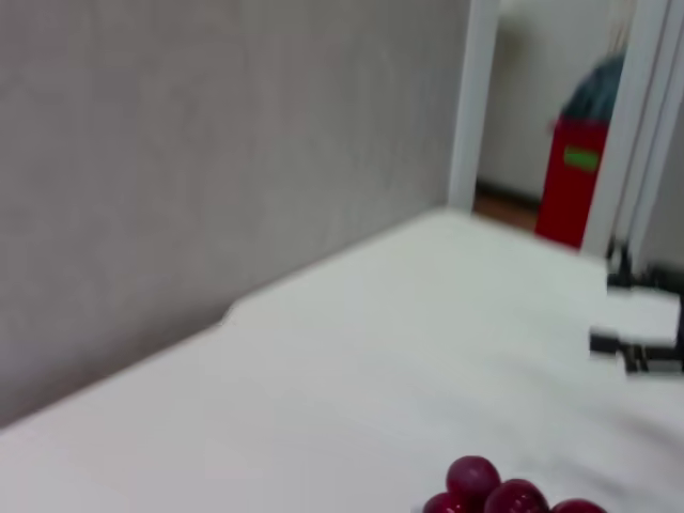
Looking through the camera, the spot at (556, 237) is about 218.3 cm away.
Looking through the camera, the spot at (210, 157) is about 67.0 cm away.
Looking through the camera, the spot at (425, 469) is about 54.9 cm away.
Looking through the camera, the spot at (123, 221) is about 62.8 cm away.
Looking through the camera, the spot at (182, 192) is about 66.1 cm away.
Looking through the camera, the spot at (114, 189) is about 60.6 cm away.
